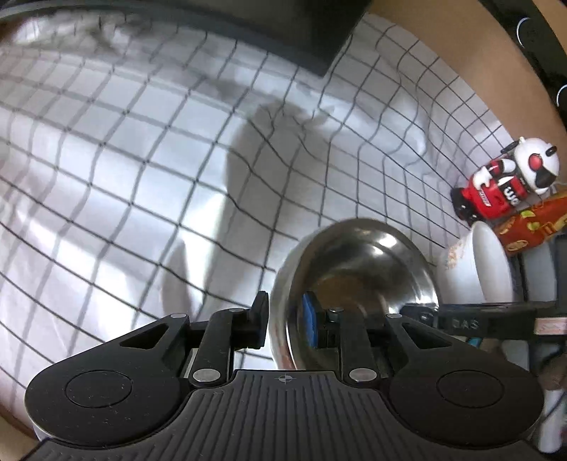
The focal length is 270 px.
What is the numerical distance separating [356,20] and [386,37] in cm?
15.9

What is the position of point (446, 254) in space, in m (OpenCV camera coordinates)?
(0.233, 0.031, 0.325)

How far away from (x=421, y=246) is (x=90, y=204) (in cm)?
39.9

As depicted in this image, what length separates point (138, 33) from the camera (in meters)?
0.25

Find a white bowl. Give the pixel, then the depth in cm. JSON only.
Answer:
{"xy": [475, 269], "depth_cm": 25.2}

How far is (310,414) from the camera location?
46mm

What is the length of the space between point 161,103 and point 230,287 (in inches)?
7.07

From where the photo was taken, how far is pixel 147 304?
0.570ft

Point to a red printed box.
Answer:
(532,227)

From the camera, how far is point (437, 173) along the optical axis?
409mm

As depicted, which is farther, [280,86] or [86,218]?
[280,86]

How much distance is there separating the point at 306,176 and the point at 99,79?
25.8 centimetres

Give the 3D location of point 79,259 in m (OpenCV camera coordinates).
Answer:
(-0.166, 0.021, 0.168)

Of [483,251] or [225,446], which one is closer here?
[225,446]

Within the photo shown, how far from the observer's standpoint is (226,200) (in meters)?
0.21

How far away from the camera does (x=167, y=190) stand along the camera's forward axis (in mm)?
201

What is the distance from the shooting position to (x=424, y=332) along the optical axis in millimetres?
77

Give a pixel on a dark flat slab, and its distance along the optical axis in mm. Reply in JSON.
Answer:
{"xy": [283, 21], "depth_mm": 201}

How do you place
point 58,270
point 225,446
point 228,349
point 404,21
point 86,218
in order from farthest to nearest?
1. point 404,21
2. point 86,218
3. point 58,270
4. point 228,349
5. point 225,446

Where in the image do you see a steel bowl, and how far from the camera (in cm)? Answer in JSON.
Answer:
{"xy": [358, 269], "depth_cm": 20.1}

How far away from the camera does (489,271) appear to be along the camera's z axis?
0.31 m
